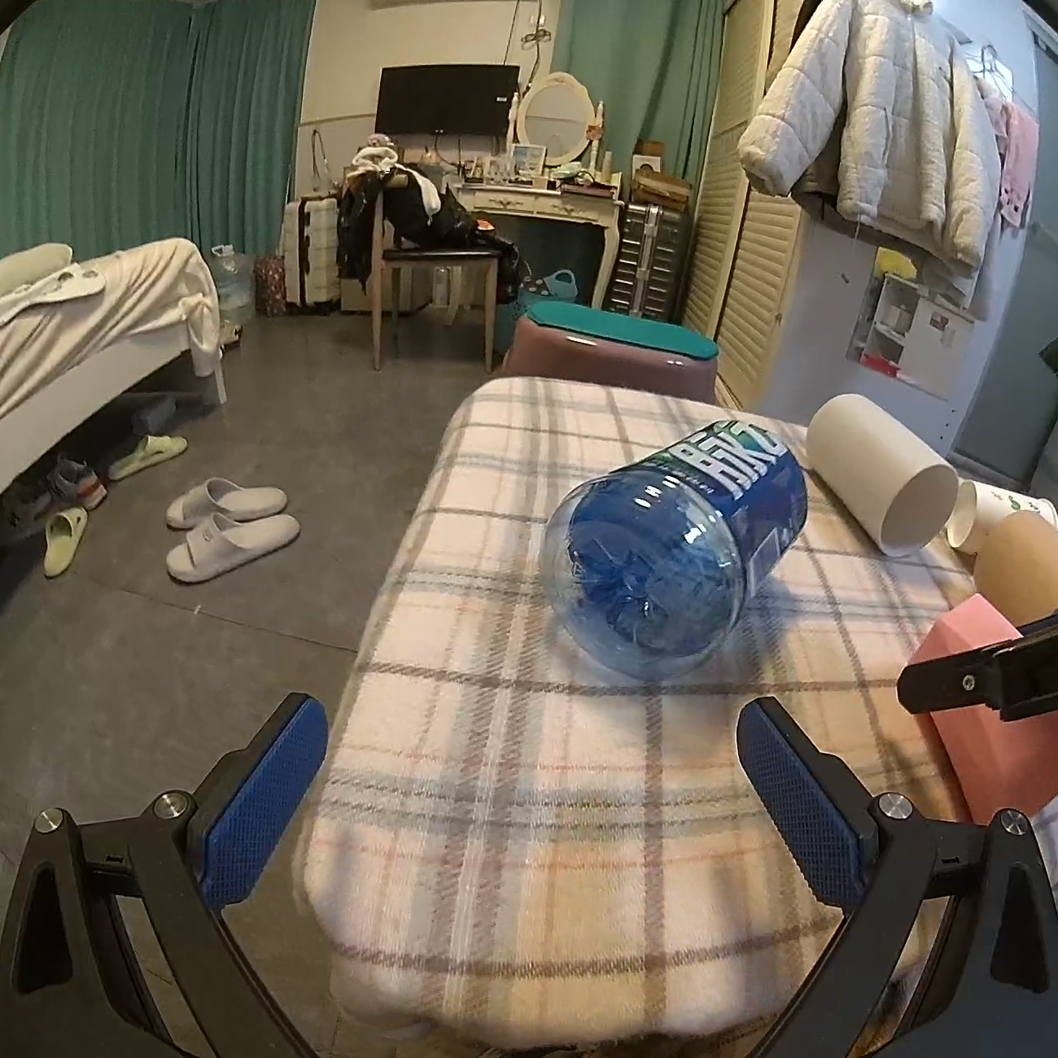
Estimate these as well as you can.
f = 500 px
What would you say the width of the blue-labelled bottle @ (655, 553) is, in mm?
Roughly 62 millimeters.
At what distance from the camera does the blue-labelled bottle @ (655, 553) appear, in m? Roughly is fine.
Roughly 0.14 meters.
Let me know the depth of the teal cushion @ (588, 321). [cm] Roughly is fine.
Roughly 72 centimeters.
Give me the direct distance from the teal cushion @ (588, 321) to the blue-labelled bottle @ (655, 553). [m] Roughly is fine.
Roughly 0.69 meters.
